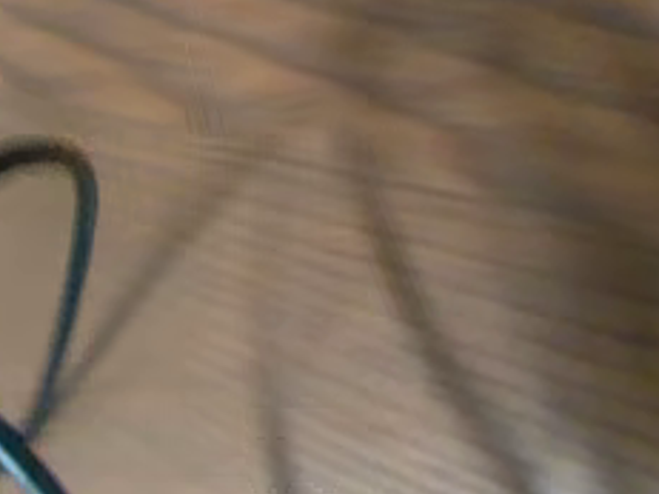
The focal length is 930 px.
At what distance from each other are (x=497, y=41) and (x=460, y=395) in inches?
2.68

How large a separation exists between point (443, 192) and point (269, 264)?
0.045 metres

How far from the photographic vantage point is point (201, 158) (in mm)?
225

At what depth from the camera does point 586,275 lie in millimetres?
158

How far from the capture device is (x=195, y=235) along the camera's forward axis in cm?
22.2

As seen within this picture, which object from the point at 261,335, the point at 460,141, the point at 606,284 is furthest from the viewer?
the point at 261,335

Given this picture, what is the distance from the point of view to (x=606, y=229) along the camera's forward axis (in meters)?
0.157

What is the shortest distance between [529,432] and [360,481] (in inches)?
1.47

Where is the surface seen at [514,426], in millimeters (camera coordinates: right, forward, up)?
(33, 160, -32)

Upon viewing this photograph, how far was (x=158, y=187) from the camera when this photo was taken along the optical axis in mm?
233

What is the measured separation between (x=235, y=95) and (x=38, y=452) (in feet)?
0.350

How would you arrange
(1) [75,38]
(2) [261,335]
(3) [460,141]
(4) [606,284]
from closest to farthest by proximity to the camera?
(4) [606,284] → (3) [460,141] → (2) [261,335] → (1) [75,38]

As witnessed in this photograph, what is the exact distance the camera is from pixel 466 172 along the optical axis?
177 millimetres

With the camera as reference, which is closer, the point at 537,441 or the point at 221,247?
the point at 537,441

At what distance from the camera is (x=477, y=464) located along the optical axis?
16.4cm

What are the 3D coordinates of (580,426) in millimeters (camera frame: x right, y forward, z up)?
(42, 153, -30)

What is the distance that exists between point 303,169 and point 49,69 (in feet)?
0.358

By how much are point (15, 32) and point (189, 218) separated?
10.9 centimetres

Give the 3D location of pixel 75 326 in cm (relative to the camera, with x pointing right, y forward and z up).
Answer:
(-6.6, 24.4, -2.1)

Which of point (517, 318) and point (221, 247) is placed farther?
point (221, 247)

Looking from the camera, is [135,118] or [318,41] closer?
[318,41]

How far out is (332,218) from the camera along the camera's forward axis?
0.196 m

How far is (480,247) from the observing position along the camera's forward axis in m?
0.172
